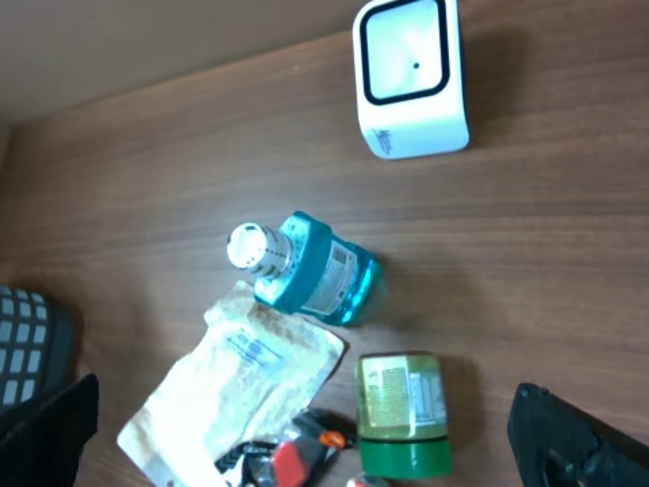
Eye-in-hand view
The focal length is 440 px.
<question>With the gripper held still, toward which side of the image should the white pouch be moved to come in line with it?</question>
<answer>right</answer>
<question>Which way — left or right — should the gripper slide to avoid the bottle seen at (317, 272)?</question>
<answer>left</answer>
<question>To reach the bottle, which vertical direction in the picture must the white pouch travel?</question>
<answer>up</answer>
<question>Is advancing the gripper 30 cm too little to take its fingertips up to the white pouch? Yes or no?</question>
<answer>no</answer>
